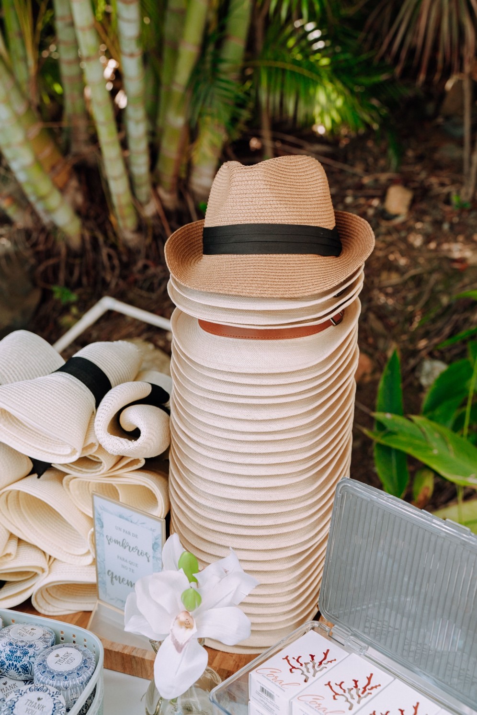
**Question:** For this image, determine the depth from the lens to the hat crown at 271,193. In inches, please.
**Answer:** roughly 45.0 inches

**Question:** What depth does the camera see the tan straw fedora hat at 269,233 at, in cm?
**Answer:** roughly 114.3 centimetres

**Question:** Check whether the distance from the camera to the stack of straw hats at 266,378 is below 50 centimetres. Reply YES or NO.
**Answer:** NO

